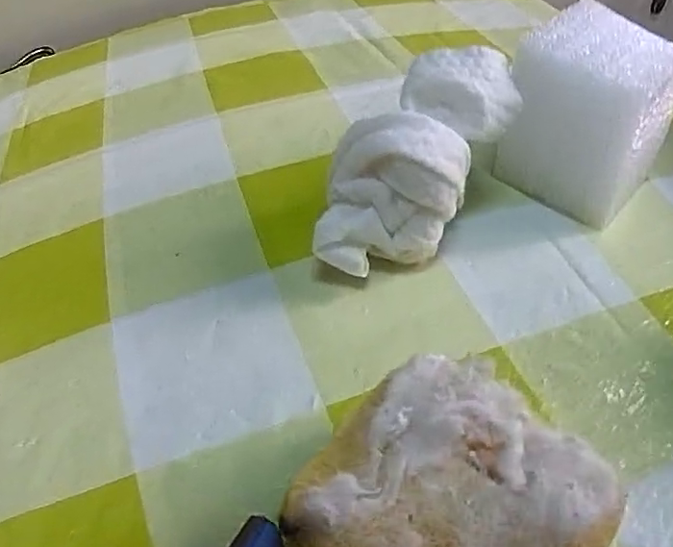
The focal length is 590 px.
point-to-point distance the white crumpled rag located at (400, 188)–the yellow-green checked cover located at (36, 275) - 141 mm
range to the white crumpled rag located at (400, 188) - 176 mm
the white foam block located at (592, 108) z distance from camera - 180 mm
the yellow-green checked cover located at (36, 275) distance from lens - 209 mm
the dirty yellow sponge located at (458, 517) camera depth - 108 mm
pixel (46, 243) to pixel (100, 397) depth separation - 52 mm
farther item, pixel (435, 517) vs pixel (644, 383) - pixel (644, 383)
